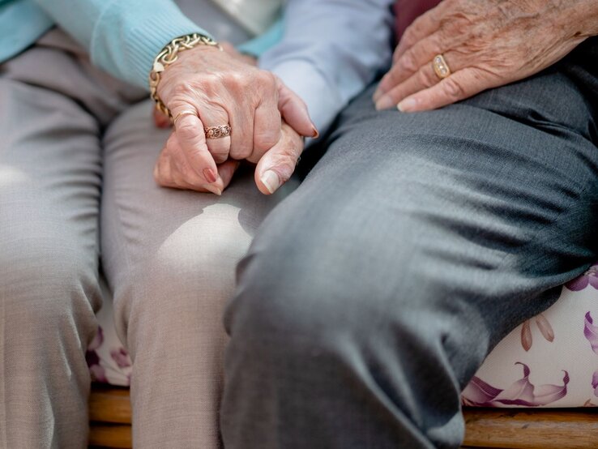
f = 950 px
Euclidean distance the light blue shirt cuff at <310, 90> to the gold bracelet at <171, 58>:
11.5 centimeters
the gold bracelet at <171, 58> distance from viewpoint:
72.8 centimeters
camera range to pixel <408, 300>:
56.3 centimeters
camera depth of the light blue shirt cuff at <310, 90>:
76.5 centimeters
